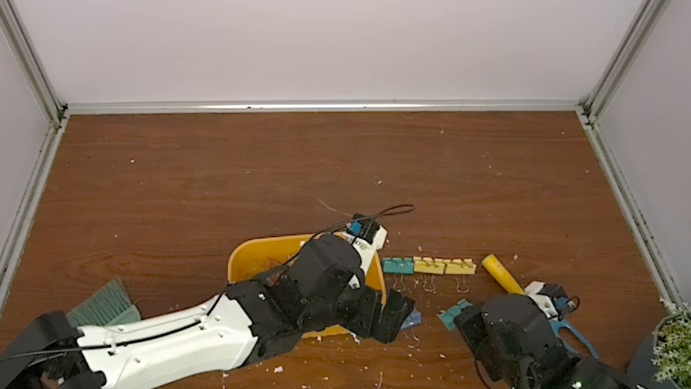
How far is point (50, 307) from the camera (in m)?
0.945
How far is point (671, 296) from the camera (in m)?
0.997
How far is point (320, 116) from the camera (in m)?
1.239
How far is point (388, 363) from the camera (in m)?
0.879
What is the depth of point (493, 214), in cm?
106.1
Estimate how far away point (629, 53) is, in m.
1.128
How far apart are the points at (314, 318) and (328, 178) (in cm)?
48.7
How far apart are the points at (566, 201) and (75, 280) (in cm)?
91.1
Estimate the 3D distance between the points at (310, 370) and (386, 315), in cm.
22.1
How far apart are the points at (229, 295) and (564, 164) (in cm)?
84.6
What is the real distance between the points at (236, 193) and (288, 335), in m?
0.513
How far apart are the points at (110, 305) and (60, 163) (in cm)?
37.4
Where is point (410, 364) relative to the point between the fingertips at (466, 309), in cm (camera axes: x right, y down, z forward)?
-7.9, 9.2, 2.7
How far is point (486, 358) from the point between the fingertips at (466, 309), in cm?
12.7
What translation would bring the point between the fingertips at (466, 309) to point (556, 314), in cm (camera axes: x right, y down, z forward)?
9.2, -1.9, -9.3
